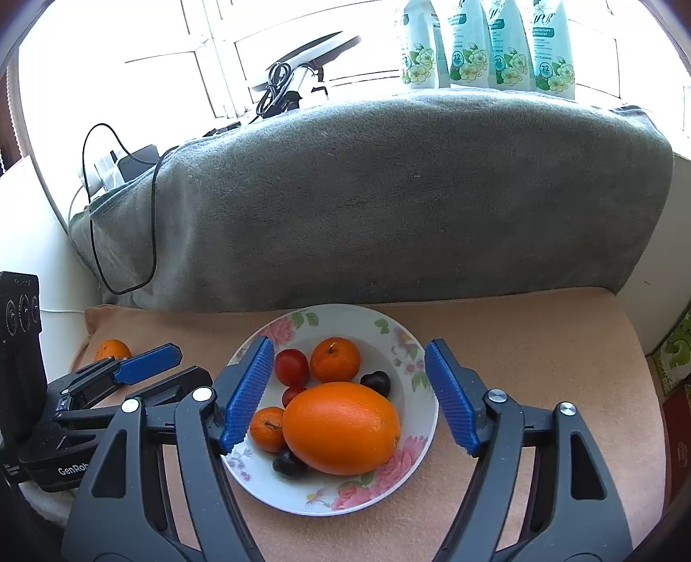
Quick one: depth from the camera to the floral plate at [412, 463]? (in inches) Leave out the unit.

5

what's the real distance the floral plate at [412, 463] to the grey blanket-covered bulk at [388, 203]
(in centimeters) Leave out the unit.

17

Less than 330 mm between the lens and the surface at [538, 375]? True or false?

True.

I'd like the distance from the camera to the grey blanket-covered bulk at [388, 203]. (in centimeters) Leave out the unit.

17

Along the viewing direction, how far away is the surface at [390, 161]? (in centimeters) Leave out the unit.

15

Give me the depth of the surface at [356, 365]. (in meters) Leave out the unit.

0.20

